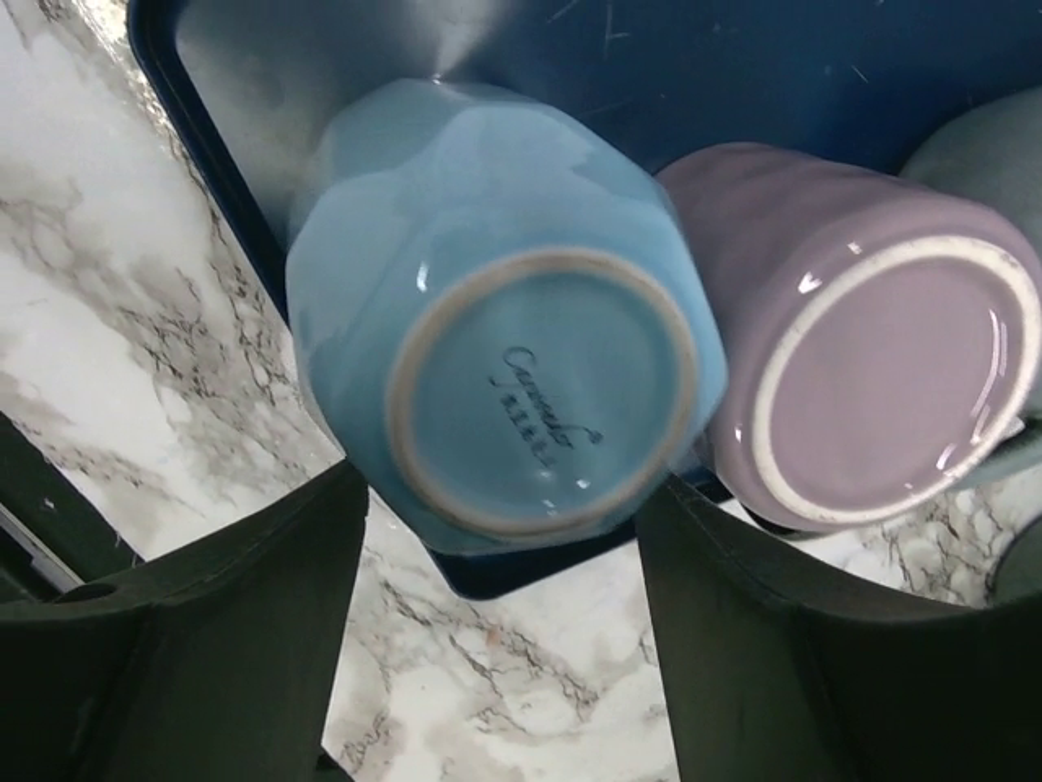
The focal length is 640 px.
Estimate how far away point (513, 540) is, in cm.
10.3
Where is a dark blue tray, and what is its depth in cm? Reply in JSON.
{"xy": [538, 571], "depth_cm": 24.6}
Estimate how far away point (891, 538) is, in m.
0.289
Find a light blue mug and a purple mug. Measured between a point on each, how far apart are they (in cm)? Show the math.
Light blue mug: pixel (523, 360), depth: about 9.0 cm
Purple mug: pixel (871, 367), depth: about 13.8 cm
Difference in the image plane: about 7.6 cm
Depth difference = 13.8 - 9.0 = 4.8 cm
Straight-line distance = sqrt(difference in the image plane^2 + depth difference^2) = sqrt(7.6^2 + 4.8^2) = 9.0 cm
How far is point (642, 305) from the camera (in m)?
0.089
